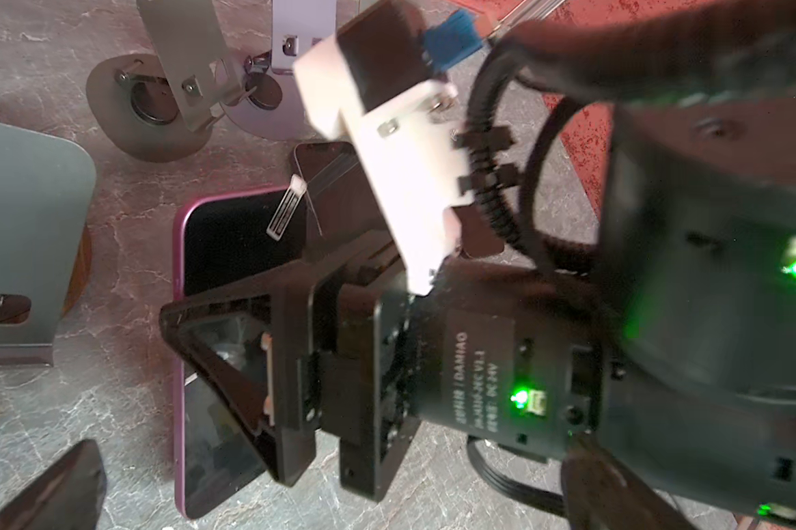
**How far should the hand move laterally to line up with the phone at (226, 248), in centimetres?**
4.4 centimetres to the left.

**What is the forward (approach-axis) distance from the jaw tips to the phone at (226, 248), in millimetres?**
Roughly 107 millimetres.

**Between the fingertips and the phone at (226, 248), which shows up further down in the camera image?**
The fingertips.

